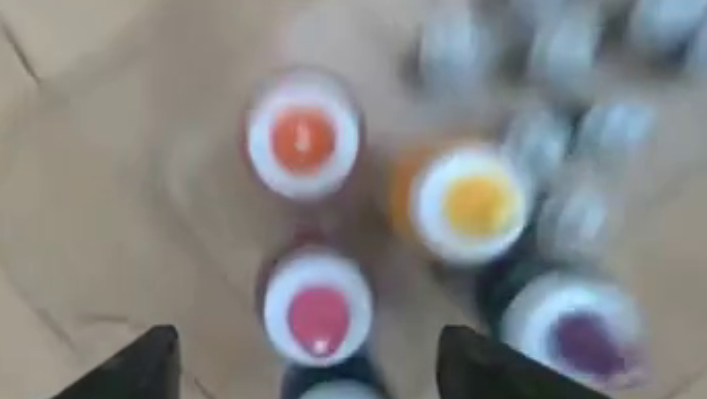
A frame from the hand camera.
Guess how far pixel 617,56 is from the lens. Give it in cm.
~26.5 cm
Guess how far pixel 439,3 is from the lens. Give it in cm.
~26.0 cm
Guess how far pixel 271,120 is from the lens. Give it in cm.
~16.3 cm
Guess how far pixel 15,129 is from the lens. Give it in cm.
~25.4 cm
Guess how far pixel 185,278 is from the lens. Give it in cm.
~26.1 cm
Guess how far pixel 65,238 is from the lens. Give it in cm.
~25.8 cm
